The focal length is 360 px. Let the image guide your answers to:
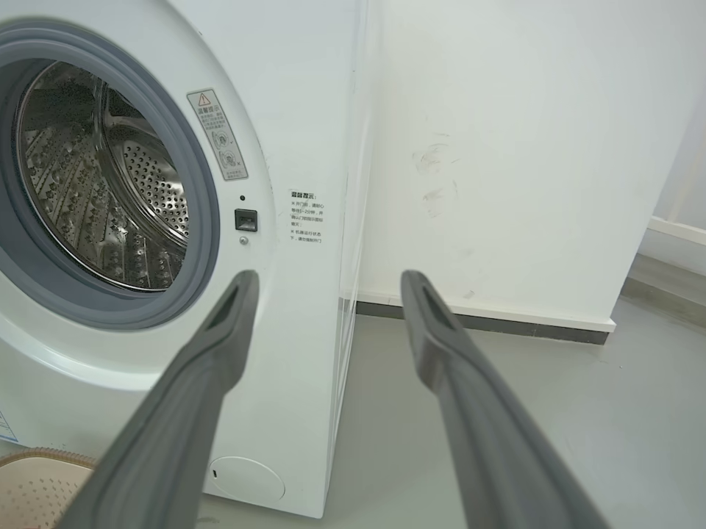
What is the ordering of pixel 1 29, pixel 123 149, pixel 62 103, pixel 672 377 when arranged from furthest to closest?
pixel 672 377
pixel 123 149
pixel 62 103
pixel 1 29

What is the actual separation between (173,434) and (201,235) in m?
0.33

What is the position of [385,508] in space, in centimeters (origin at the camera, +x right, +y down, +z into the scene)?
(5.2, 39.6, 59.1)

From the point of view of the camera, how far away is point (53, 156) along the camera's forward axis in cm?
61.6

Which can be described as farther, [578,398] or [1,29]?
[578,398]

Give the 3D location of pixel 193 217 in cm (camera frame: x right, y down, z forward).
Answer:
(-16.3, -4.8, 35.6)

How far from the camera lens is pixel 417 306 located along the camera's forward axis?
9.9 cm

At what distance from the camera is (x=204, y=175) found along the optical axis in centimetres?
34.3

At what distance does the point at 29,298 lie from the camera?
1.439 feet

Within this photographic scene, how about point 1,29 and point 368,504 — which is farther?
point 368,504

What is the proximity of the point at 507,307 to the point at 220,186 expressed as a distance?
893 millimetres

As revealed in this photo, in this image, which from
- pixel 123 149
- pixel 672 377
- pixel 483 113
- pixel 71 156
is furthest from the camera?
pixel 672 377

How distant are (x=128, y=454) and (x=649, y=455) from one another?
0.97 m

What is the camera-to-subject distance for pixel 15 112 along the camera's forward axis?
411mm

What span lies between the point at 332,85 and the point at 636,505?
82.4 cm

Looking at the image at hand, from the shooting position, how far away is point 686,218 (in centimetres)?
133.1

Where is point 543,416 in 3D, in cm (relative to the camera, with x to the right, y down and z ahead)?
(39.7, 31.8, 78.6)

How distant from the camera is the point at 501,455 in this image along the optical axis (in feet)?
0.21

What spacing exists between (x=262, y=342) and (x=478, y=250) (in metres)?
0.72

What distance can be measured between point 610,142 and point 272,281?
2.816 ft

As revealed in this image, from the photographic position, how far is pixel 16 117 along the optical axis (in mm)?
417

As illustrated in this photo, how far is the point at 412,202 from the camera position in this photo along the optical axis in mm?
939
